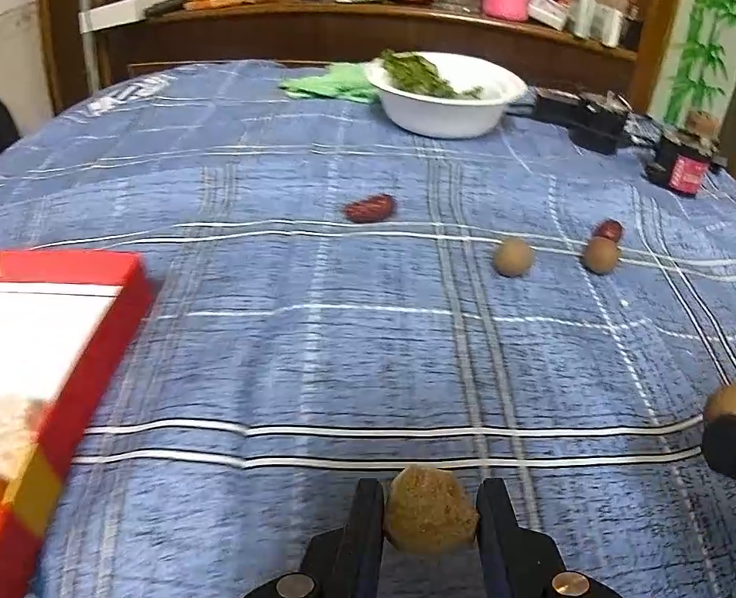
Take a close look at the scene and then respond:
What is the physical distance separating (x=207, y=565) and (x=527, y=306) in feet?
0.639

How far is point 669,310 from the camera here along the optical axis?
0.813ft

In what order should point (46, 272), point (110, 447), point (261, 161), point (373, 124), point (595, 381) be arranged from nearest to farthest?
1. point (110, 447)
2. point (595, 381)
3. point (46, 272)
4. point (261, 161)
5. point (373, 124)

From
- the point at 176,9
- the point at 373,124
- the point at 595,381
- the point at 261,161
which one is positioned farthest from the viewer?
the point at 176,9

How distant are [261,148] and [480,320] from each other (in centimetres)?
25.8

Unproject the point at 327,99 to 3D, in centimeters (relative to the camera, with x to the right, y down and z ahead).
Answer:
(-4.9, -22.4, 50.1)

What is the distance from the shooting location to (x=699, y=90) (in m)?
0.732

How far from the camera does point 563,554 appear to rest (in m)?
0.138

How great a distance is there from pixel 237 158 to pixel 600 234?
0.284 m

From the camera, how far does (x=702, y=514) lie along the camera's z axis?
14.4 cm

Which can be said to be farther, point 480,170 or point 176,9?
point 176,9

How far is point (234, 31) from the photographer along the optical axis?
808 millimetres

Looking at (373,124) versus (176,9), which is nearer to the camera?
(373,124)

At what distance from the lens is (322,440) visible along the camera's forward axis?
0.176m

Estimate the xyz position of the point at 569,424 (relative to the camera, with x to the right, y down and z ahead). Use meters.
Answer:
(0.085, 0.052, 0.184)

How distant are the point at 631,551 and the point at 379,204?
236 millimetres

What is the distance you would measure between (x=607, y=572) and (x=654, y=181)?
0.394 metres

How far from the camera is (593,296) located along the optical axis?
0.254 m

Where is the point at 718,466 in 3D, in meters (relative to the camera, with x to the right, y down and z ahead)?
(0.105, 0.047, 0.108)

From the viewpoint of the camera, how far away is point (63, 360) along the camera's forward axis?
0.660ft

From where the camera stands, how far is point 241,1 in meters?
0.800

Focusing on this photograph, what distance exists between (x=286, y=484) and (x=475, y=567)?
0.239ft

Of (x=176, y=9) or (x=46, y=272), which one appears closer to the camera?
(x=46, y=272)
